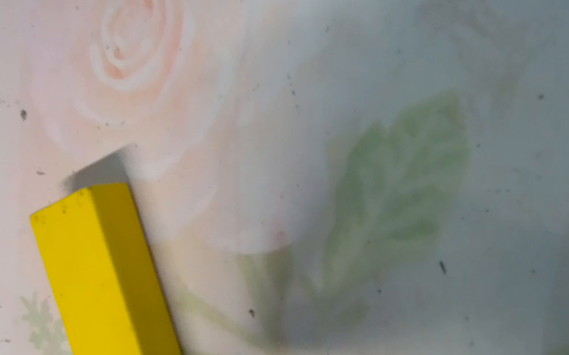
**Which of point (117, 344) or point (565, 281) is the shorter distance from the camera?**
point (565, 281)

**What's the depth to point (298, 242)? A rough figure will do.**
0.11 metres

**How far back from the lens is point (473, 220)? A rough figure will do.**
0.09 metres

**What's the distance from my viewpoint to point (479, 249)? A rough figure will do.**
0.09 metres

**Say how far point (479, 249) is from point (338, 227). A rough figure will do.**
0.04 metres

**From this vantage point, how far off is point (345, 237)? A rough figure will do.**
0.10 metres

